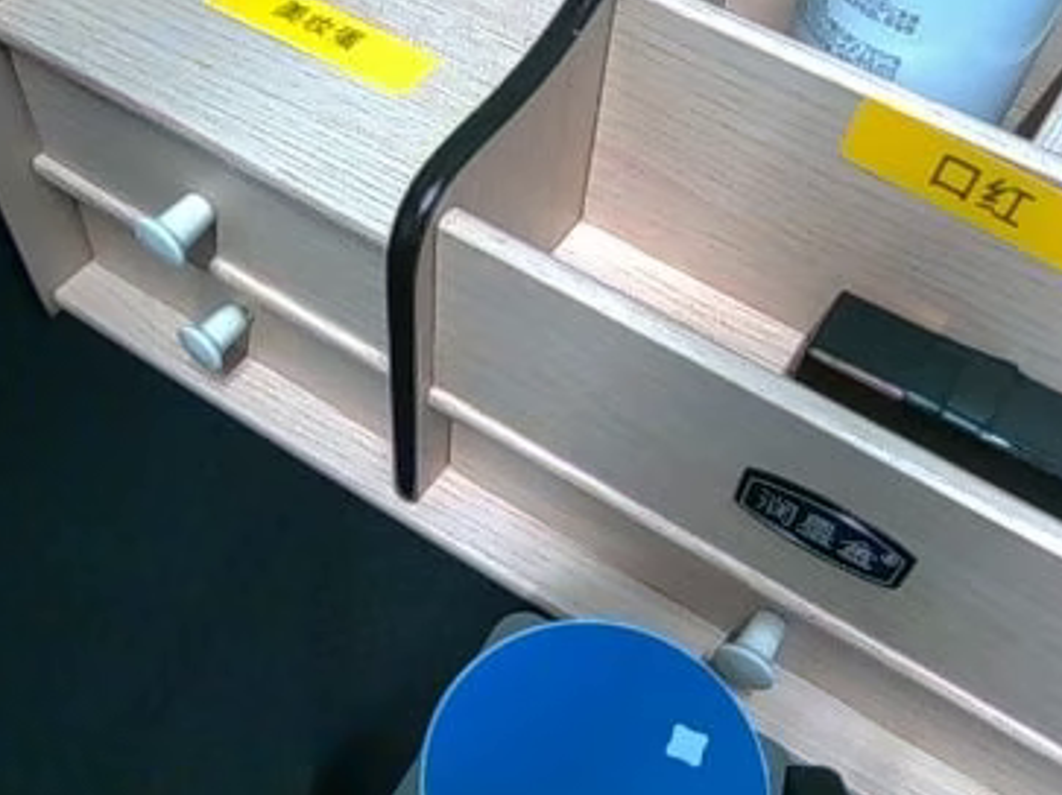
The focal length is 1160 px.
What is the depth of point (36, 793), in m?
0.222
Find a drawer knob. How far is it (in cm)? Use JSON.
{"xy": [753, 647], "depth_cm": 22.1}
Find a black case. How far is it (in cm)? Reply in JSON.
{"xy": [1016, 431], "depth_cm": 20.4}
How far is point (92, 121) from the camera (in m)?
0.232
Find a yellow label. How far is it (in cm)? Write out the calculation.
Position in the image: (987, 194)
Opposite edges: (972, 225), (1003, 162)
Size in the image = sqrt((1003 - 972)^2 + (225 - 162)^2) = 70 px
Real size: about 1.2 cm
Distance from the camera = focal length * real size / size in the image = 1160 * 1.2 / 70 = 19.9 cm
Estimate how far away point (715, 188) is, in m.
0.225
